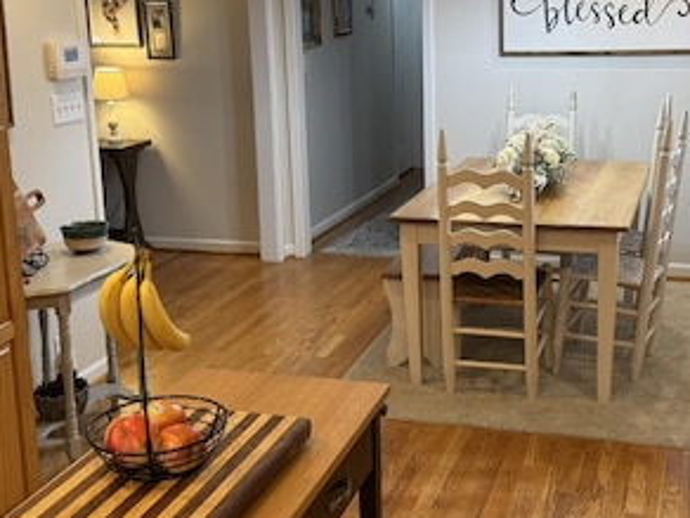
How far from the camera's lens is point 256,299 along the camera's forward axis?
5854 millimetres

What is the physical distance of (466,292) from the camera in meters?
4.28

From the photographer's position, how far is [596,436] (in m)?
3.94

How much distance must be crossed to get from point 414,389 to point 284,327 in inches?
43.1

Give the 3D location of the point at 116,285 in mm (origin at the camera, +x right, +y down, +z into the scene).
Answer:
(-364, 40, 1696)

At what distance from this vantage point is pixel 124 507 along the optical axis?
159 centimetres

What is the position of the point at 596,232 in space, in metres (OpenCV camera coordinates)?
(0.99, -0.10, 4.04)

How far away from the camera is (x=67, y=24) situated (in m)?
4.37

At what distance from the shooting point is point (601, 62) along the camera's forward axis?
5.78m

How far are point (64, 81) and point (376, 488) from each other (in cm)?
282

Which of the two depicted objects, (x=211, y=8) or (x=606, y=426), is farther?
(x=211, y=8)

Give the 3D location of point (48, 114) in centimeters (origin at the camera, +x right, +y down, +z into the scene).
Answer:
(-120, -59, 428)

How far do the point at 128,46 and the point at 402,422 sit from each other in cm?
360

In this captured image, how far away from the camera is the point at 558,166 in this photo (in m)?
4.68

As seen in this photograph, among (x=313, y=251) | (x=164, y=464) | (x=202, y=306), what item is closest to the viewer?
(x=164, y=464)

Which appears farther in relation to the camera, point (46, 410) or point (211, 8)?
point (211, 8)

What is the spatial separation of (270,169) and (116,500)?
16.1 feet

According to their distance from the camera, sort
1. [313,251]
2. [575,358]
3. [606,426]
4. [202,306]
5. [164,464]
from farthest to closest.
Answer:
[313,251] → [202,306] → [575,358] → [606,426] → [164,464]

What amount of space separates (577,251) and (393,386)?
3.22 ft

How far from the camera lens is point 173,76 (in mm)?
6627

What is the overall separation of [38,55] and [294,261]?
8.91ft

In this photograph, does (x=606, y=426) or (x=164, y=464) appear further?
(x=606, y=426)

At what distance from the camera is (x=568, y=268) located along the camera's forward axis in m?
4.51
